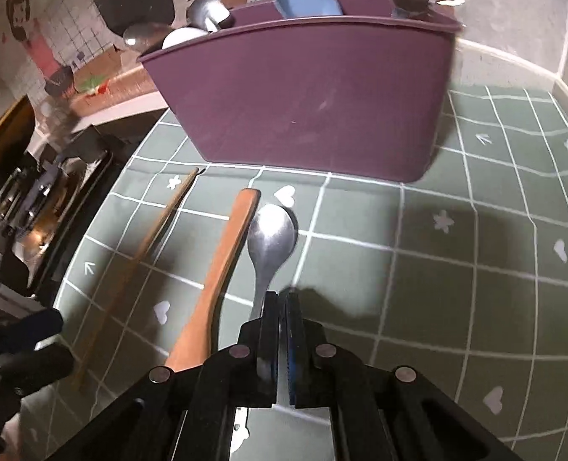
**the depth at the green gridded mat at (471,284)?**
Depth: 11.1 cm.

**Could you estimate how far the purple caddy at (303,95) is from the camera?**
Roughly 12.2 cm from the viewpoint.

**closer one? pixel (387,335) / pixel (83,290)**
Pixel (387,335) is closest.

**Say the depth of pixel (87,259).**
Close to 18.0 cm.

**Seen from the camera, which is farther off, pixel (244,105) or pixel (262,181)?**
Pixel (262,181) is further.

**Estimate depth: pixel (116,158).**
I'd say 25.2 cm.

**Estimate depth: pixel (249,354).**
I'd estimate 7.7 cm.

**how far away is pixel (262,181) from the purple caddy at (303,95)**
Just about 7.1 cm.

